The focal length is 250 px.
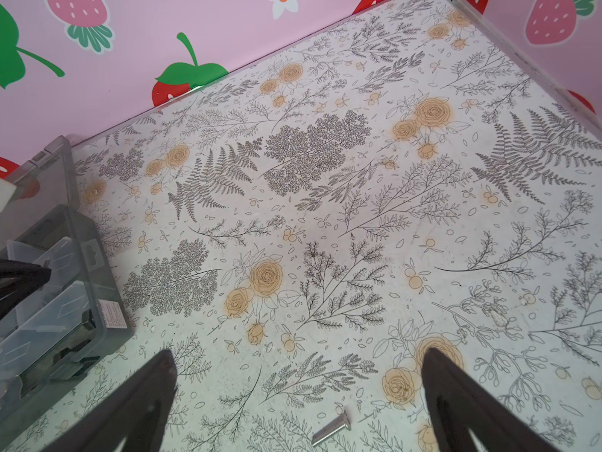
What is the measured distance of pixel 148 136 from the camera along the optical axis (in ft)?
1.39

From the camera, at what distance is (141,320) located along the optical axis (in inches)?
12.03

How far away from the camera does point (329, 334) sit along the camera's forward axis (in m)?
0.26

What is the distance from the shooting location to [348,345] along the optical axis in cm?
24.8

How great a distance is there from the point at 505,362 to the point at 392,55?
0.38 meters

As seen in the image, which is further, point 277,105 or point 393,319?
point 277,105

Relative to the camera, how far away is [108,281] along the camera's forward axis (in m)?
0.32

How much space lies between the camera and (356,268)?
0.27 meters

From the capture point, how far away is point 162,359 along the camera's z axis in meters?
0.09

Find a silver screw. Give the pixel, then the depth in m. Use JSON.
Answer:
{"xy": [332, 427], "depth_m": 0.224}

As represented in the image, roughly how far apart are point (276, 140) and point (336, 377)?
28.3cm

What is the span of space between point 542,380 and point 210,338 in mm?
305

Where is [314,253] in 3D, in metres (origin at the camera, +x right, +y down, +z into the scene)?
(0.015, 0.029, 0.289)

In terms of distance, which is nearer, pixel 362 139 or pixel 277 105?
pixel 362 139

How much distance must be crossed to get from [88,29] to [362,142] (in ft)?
1.39

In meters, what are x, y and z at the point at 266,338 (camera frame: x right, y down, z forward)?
(-0.036, 0.109, 0.267)

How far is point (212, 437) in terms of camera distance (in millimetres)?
246

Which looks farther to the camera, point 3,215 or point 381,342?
point 3,215
